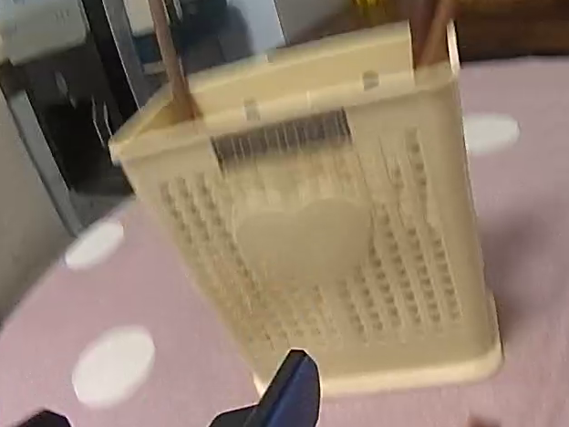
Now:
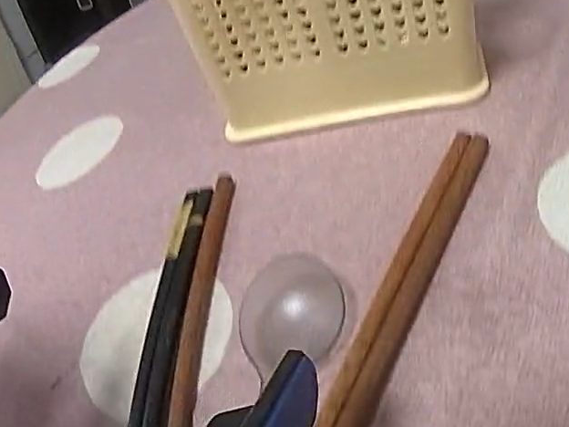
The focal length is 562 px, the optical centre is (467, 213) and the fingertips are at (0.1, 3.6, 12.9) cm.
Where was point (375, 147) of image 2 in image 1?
[395, 421]
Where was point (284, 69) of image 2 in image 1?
[305, 341]
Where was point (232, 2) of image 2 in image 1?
[249, 287]
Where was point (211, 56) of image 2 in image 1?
[234, 325]
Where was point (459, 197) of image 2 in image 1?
out of view
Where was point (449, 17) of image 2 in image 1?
[460, 304]
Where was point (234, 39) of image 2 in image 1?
[255, 315]
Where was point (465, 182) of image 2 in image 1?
out of view
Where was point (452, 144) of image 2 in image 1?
out of view
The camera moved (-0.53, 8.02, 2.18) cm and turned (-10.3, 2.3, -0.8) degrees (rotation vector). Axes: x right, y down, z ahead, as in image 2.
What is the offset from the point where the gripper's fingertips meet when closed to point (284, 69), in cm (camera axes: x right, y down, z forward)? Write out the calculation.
In image 1: (305, 341)
Lens distortion: too large to triangulate
Depth by eye: about 23.9 cm
Right of the camera: about -8.3 cm
Down from the camera: about -6.5 cm
From the fingertips = (right, down, depth) - fingertips = (-8.3, -6.5, 23.9) - (0.1, 3.6, 12.9) = (-8.4, -10.1, 11.0) cm
If I closed now, would that point be between the fingertips? no
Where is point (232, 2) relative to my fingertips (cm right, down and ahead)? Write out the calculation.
In image 1: (249, 287)
Lens distortion: too large to triangulate
Depth by eye: about 21.0 cm
Right of the camera: about -9.9 cm
Down from the camera: about -8.9 cm
From the fingertips = (right, down, depth) - fingertips = (-9.9, -8.9, 21.0) - (0.1, 3.6, 12.9) = (-10.0, -12.5, 8.1) cm
If I closed now, would that point be between the fingertips? no
